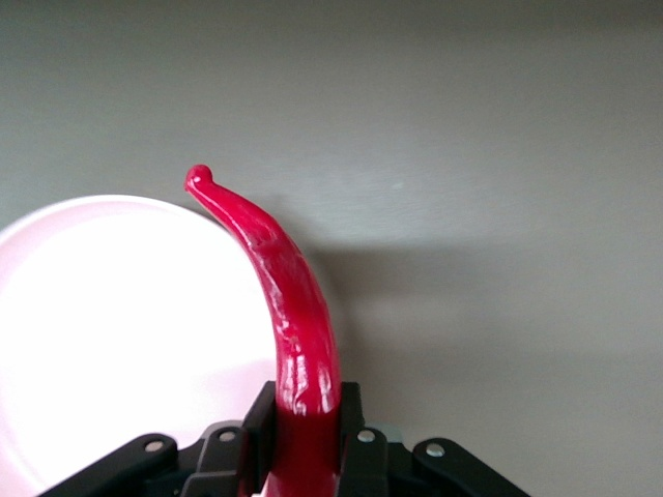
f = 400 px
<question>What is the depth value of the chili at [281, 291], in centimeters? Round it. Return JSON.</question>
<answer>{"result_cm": 15}</answer>
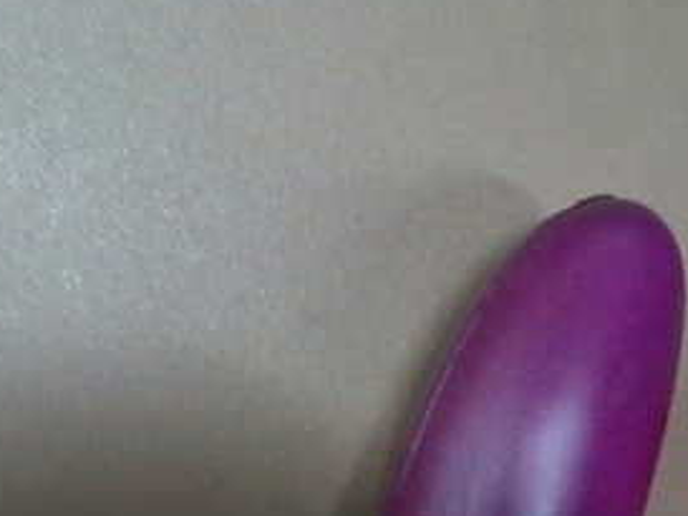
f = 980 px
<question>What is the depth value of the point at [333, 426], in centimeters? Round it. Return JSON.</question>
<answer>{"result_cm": 16}</answer>
